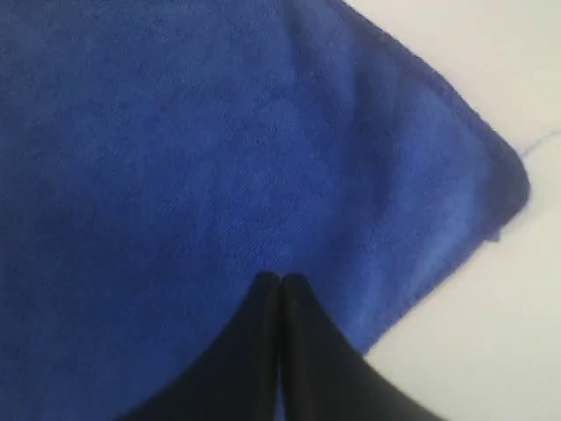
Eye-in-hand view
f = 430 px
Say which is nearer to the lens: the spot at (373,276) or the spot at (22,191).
spot at (373,276)
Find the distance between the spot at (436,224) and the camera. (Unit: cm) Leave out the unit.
15.5
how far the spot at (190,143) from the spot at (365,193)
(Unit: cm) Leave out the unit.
7.2
